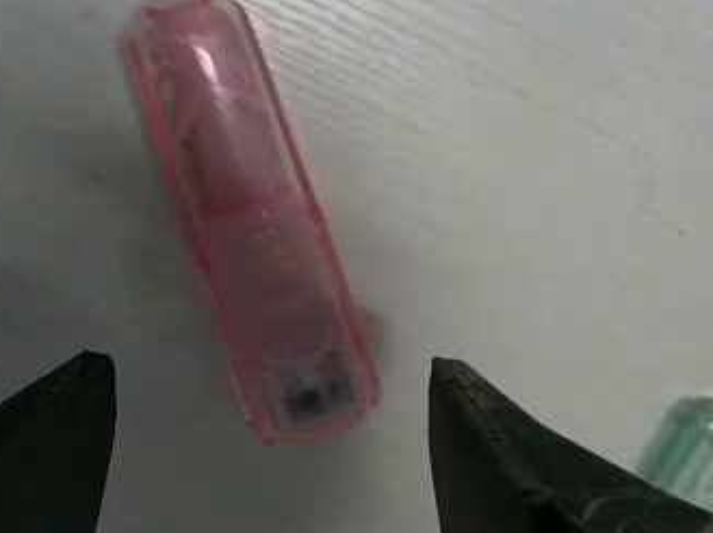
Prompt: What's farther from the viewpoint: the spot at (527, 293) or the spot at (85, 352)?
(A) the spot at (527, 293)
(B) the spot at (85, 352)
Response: (A)

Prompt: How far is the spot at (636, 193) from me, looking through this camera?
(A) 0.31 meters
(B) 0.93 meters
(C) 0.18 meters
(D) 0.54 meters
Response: (C)

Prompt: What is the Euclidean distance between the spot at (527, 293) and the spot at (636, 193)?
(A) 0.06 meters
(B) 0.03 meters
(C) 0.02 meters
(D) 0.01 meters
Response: (B)

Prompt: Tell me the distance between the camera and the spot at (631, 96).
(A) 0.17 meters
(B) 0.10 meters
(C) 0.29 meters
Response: (A)

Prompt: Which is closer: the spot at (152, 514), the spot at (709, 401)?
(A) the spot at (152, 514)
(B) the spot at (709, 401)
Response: (A)

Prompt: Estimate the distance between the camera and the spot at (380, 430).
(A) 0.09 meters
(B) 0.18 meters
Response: (B)

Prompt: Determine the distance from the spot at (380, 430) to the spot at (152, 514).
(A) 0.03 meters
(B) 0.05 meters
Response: (B)

